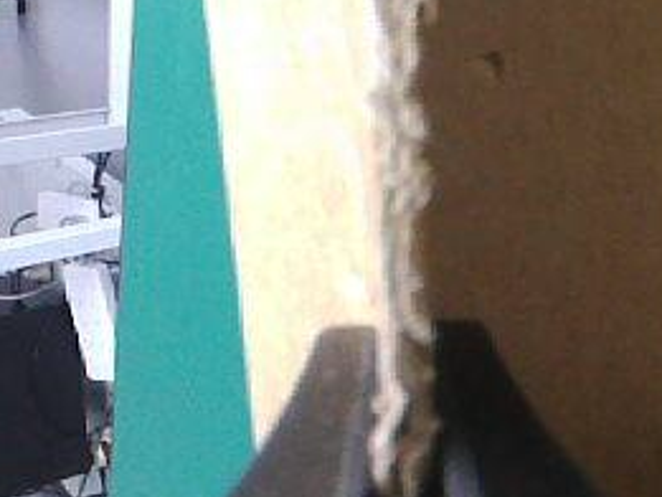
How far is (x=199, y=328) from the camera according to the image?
24.06 inches

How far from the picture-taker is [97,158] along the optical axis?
9.528 ft

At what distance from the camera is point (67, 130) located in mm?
2708

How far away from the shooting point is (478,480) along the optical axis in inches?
3.52

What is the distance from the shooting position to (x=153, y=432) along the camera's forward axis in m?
0.677

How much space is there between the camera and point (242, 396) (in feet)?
1.914

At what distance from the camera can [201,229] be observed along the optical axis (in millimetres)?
591

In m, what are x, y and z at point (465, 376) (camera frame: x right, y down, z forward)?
(0.011, 0.010, 0.104)

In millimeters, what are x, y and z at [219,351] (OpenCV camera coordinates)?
(-51, 47, 596)

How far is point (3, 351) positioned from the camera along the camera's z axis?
2819 mm

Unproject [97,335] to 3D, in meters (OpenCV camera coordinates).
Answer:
(-0.504, 0.185, 2.806)

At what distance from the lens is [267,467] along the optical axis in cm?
9.3
